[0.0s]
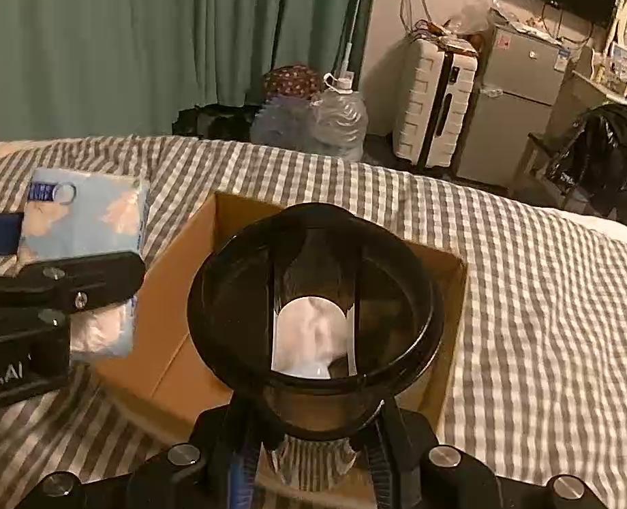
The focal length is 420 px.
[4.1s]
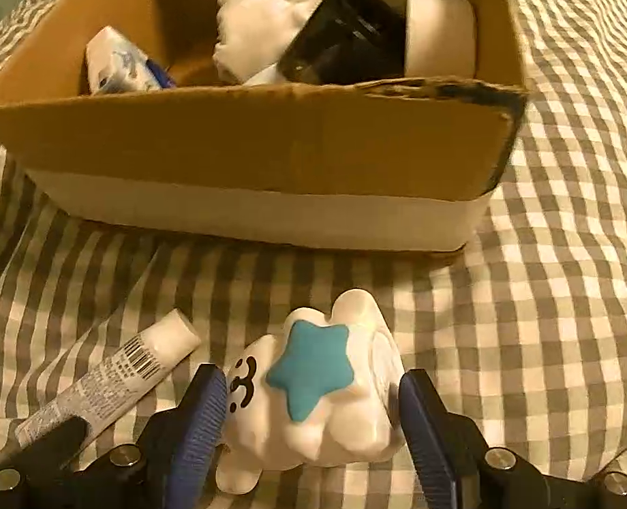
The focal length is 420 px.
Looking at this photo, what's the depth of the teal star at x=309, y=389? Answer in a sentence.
The camera sees the teal star at x=309, y=389 at a depth of 0.106 metres.
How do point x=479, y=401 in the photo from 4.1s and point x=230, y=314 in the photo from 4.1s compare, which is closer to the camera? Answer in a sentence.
Between point x=479, y=401 in the photo from 4.1s and point x=230, y=314 in the photo from 4.1s, the one more in the foreground is point x=479, y=401 in the photo from 4.1s.
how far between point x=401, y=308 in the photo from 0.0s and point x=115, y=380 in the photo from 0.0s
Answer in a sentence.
In the real scene, point x=401, y=308 in the photo from 0.0s and point x=115, y=380 in the photo from 0.0s are separated by 0.202 metres, point to point.
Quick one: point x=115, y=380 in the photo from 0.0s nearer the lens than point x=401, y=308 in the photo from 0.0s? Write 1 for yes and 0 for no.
0
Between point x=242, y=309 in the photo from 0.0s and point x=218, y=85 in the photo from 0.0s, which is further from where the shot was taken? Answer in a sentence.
Measured from the camera, the farther of point x=218, y=85 in the photo from 0.0s and point x=242, y=309 in the photo from 0.0s is point x=218, y=85 in the photo from 0.0s.
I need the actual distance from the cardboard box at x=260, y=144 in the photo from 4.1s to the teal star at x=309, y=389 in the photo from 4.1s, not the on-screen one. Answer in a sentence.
The real-world distance between the cardboard box at x=260, y=144 in the photo from 4.1s and the teal star at x=309, y=389 in the photo from 4.1s is approximately 0.074 metres.
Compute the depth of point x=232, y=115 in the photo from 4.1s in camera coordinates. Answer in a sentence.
Seen from the camera, point x=232, y=115 in the photo from 4.1s lies at a depth of 0.117 metres.
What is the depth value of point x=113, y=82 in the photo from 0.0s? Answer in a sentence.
Seen from the camera, point x=113, y=82 in the photo from 0.0s lies at a depth of 1.359 metres.
